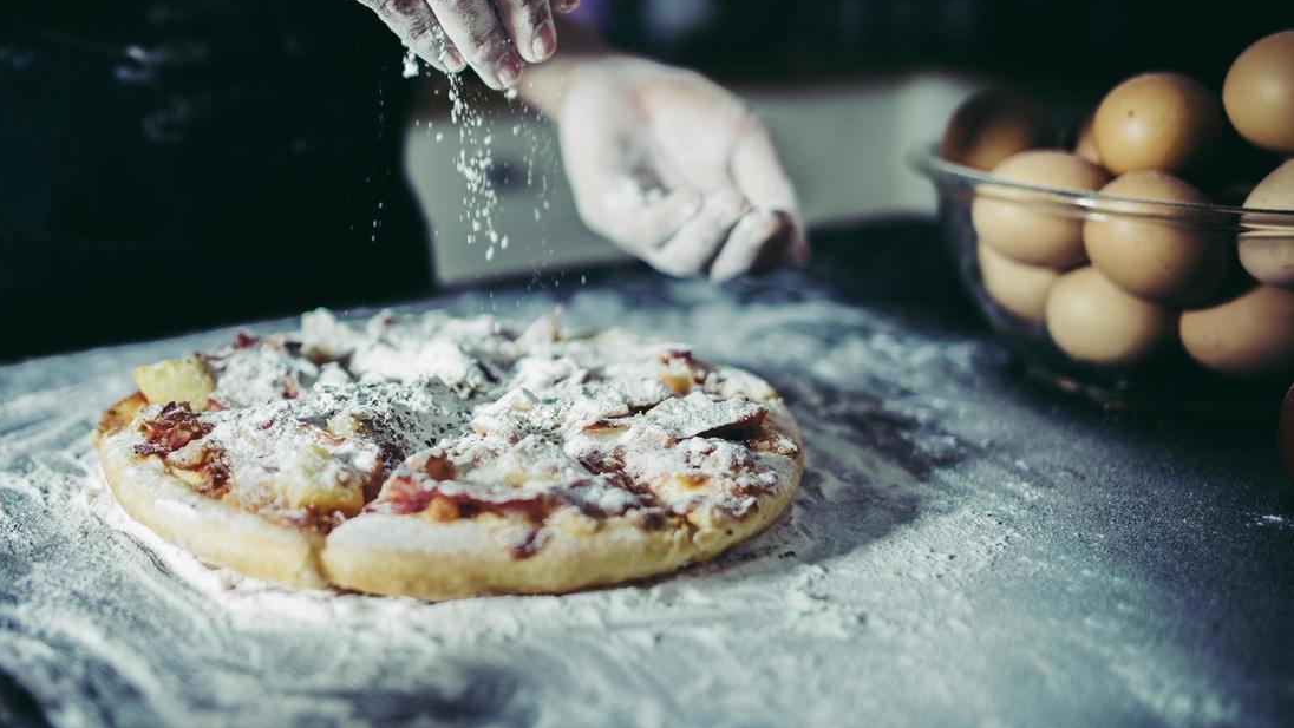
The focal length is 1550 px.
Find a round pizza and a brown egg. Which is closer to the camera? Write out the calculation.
Round pizza: pixel (448, 457), depth ~ 54.5 cm
Brown egg: pixel (1032, 211), depth ~ 63.4 cm
Compare the depths: 54.5 < 63.4
Closer to the camera: round pizza
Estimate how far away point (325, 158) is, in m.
0.81
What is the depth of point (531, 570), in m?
0.49
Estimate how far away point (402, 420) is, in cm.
57.1
